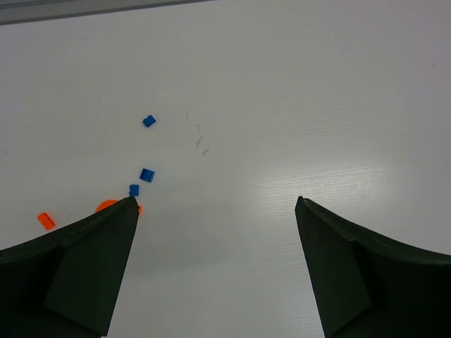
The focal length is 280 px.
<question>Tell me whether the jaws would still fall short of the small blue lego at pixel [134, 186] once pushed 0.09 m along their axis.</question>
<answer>Yes</answer>
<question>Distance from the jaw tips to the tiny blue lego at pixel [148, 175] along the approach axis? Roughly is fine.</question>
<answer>0.16 m more.</answer>
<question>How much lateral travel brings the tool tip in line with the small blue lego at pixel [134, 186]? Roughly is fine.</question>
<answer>Probably 0.12 m to the left.</answer>
